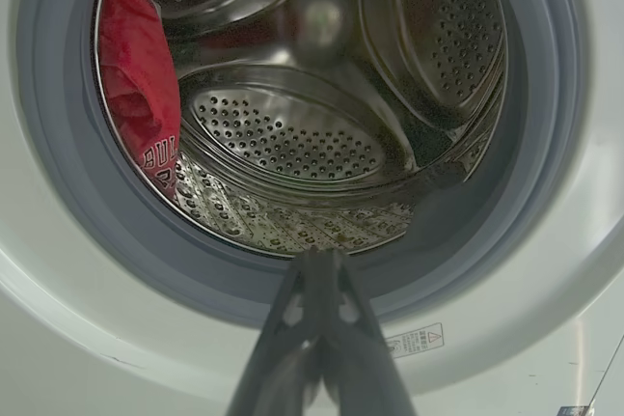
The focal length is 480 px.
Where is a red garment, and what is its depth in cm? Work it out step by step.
Location: (136, 59)
Endpoints: (103, 89), (174, 72)
Size in pixels = sqrt((174 - 103)**2 + (89 - 72)**2) = 73 px
Physical size ~ 5.7 cm
Depth = focal length * physical size / size in pixels = 480 * 5.7 / 73 = 37.5 cm
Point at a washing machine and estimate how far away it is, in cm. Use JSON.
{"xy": [544, 71], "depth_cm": 27.3}
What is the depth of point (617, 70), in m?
0.27
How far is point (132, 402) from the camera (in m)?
0.43
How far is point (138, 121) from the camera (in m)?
0.39
